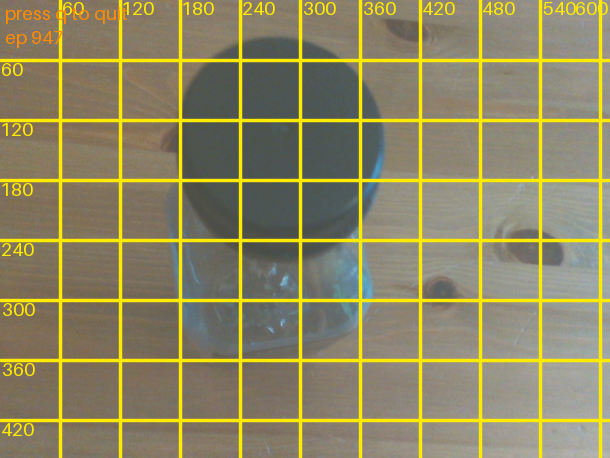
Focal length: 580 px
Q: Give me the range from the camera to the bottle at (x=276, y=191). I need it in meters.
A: Roughly 0.109 meters.
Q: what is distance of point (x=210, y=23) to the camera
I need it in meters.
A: Roughly 0.329 meters.
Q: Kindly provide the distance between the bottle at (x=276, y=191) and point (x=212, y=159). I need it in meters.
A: Roughly 0.014 meters.
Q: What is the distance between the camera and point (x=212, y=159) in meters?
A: Roughly 0.109 meters.
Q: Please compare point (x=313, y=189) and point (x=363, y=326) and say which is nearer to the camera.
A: Point (x=313, y=189).
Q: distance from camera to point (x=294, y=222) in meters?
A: Roughly 0.108 meters.
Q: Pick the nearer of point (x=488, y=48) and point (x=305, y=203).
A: Point (x=305, y=203).
